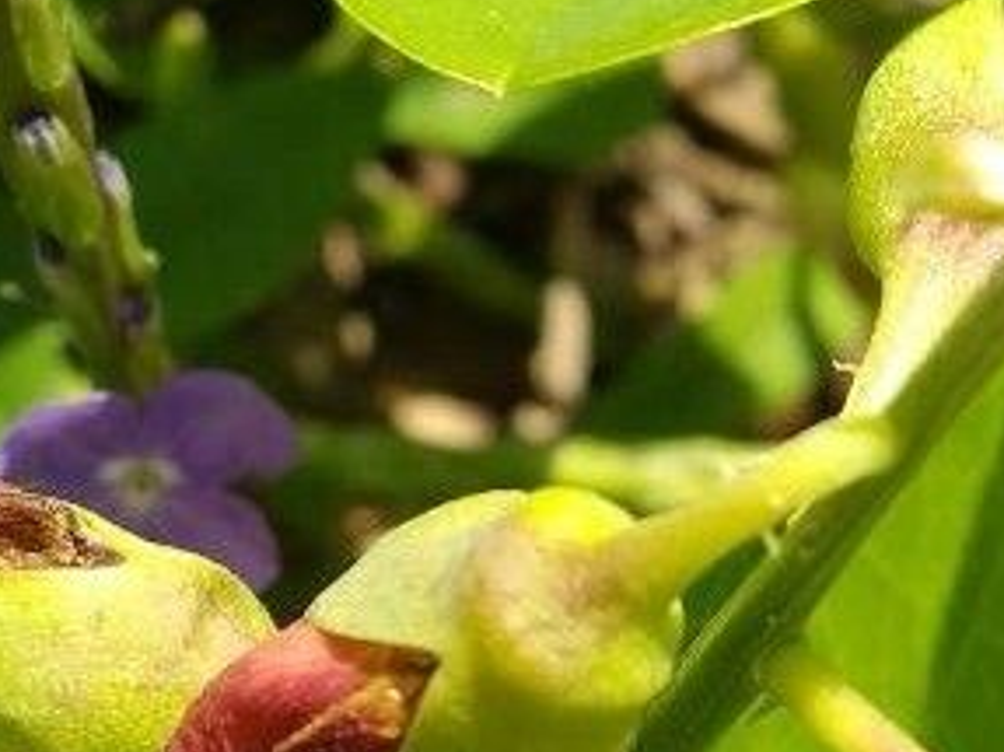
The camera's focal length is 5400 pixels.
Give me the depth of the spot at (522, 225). The spot at (522, 225) sits about 12.2 in away.
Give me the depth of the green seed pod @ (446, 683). The green seed pod @ (446, 683) sits about 6.5 in away.
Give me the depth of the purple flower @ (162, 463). The purple flower @ (162, 463) sits about 9.4 in away.
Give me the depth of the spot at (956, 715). The spot at (956, 715) sits about 8.7 in away.
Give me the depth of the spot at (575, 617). The spot at (575, 617) sits about 6.5 in away.
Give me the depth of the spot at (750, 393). The spot at (750, 393) sits about 11.1 in away.
